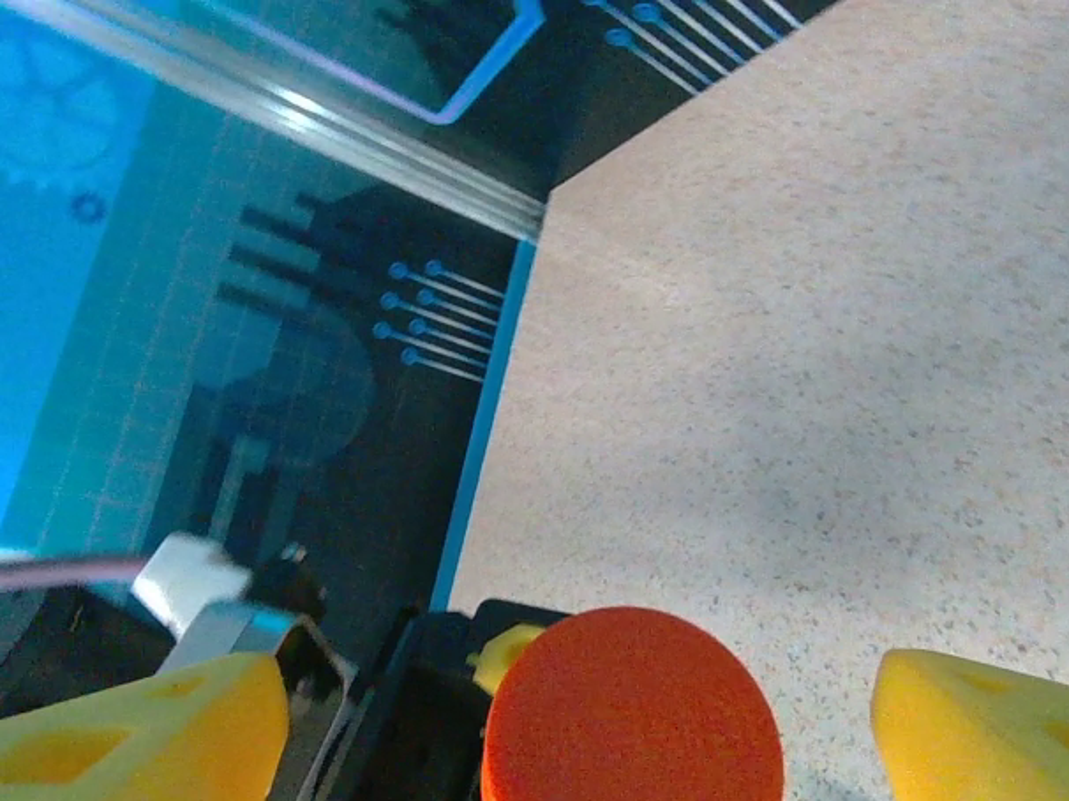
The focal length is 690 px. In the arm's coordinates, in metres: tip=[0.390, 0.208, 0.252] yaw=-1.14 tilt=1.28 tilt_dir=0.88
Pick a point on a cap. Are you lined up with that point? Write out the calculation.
Cap: pixel (632, 727)
Where the gripper would land, going straight down: (743, 712)
Error right in the picture ≈ -0.014 m
Error up in the picture ≈ -0.001 m
Picture right, in the arm's axes = (cos(yaw), sin(yaw)) = (cos(-1.14), sin(-1.14)) = (0.418, -0.909)
Picture up, in the arm's axes = (-sin(yaw), cos(yaw)) = (0.909, 0.418)
Move = error right * picture right + error up * picture up = -0.014 * (0.418, -0.909) + (-0.001) * (0.909, 0.418) = (-0.007, 0.012) m
Target = tip + move = (0.390, 0.208) + (-0.007, 0.012) = (0.383, 0.220) m
Length of the move = sqrt((-0.007)^2 + 0.012^2) = 0.014 m
Lined up (within 0.02 m)? 0.014 < 0.02, so yes
